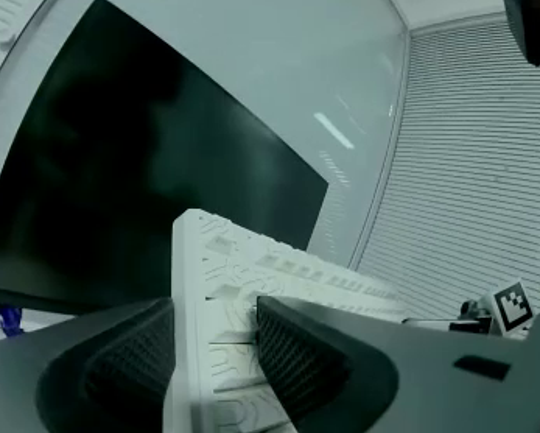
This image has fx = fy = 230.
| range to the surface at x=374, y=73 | 82.9 cm |
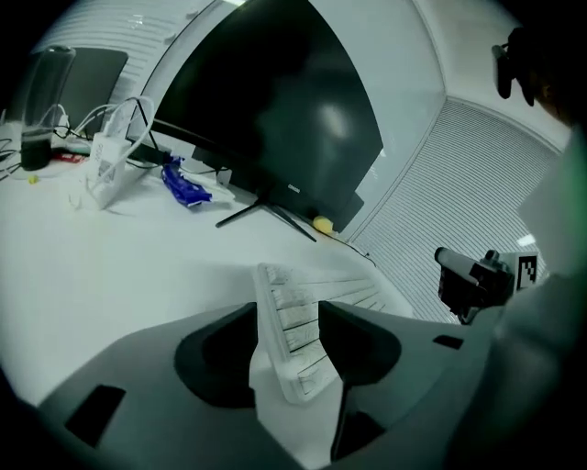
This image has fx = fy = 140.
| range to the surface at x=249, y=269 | 19.7 cm |
